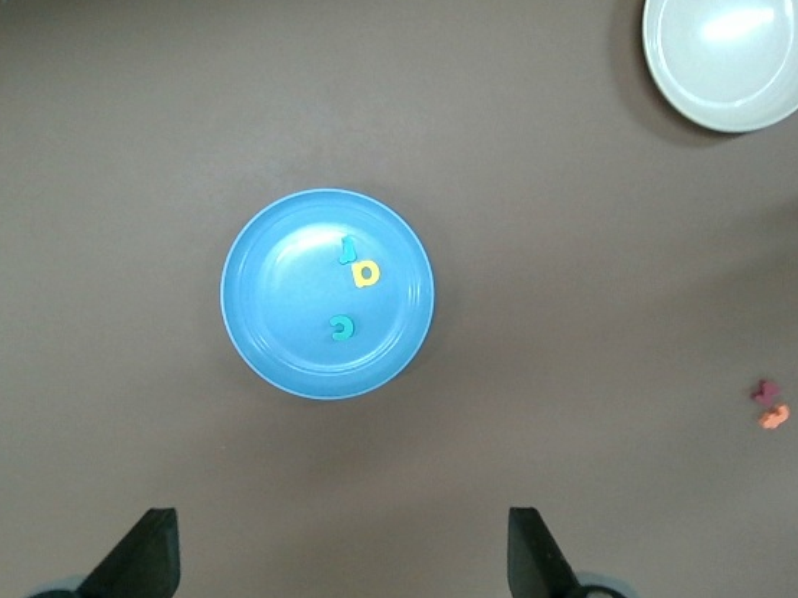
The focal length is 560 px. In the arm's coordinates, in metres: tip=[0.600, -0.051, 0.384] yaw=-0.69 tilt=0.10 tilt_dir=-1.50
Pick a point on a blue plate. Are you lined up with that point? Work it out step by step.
Blue plate: at (326, 291)
Spot straight below the gripper: (341, 309)
Error right in the picture ~ -0.014 m
Error up in the picture ~ 0.018 m
Picture right, in the arm's axes = (cos(yaw), sin(yaw)) = (cos(-0.69), sin(-0.69)) = (0.771, -0.637)
Picture up, in the arm's axes = (-sin(yaw), cos(yaw)) = (0.637, 0.771)
Move = error right * picture right + error up * picture up = -0.014 * (0.771, -0.637) + 0.018 * (0.637, 0.771) = (0.001, 0.023) m
New position = tip + move = (0.600, -0.051) + (0.001, 0.023) = (0.601, -0.028) m
Distance to move = sqrt(0.001**2 + 0.023**2) = 0.023 m
Lined up (within 0.02 m)? 0.023 >= 0.02, so no
